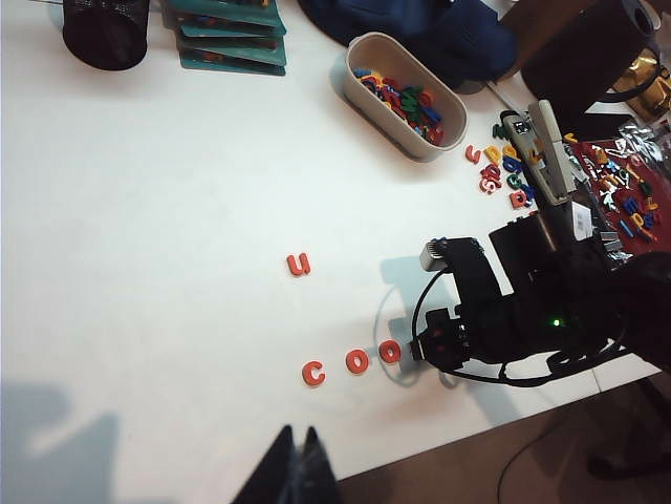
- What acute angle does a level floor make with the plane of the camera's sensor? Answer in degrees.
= 32
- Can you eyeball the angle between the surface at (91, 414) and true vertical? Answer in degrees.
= 90
